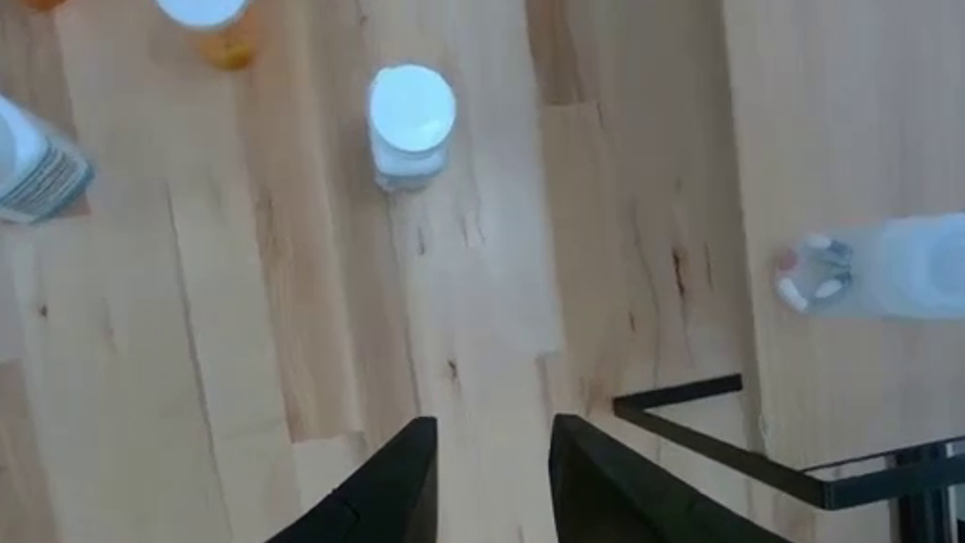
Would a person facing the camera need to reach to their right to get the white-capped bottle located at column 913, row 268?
no
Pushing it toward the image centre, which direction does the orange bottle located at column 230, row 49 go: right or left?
right
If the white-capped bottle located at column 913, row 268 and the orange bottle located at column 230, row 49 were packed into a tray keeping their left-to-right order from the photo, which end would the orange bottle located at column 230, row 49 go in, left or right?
left
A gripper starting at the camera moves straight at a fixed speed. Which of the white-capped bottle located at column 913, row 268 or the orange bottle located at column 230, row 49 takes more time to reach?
the orange bottle
